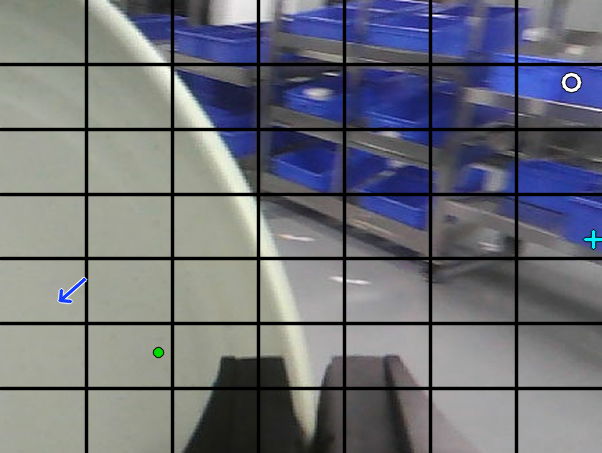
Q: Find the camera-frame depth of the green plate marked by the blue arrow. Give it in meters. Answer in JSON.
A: {"value_m": 0.15}
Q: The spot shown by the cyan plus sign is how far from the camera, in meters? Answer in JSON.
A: {"value_m": 2.42}
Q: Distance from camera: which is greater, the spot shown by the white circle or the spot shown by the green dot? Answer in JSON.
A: {"value": "spot shown by the white circle"}
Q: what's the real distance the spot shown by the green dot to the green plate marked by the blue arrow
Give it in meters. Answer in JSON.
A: {"value_m": 0.03}
